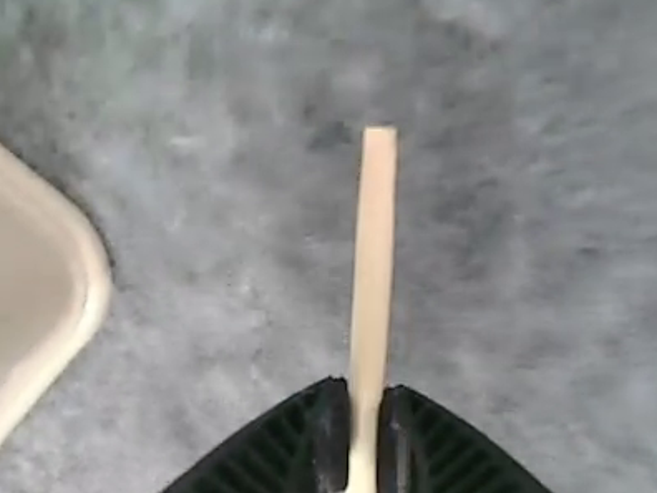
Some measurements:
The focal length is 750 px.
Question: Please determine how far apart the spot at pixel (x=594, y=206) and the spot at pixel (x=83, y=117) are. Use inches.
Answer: Around 3.7 inches

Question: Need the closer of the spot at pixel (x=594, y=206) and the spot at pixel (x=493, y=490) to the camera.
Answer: The spot at pixel (x=493, y=490)

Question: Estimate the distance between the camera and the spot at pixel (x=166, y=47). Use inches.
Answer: Around 5.5 inches

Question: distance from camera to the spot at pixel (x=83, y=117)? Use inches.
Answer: Around 5.7 inches

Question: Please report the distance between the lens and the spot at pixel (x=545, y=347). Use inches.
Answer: Around 5.4 inches

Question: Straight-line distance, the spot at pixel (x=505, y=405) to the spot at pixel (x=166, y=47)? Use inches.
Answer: Around 3.6 inches

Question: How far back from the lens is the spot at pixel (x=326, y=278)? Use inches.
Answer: Around 5.6 inches

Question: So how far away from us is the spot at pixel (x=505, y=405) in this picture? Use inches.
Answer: Around 5.6 inches

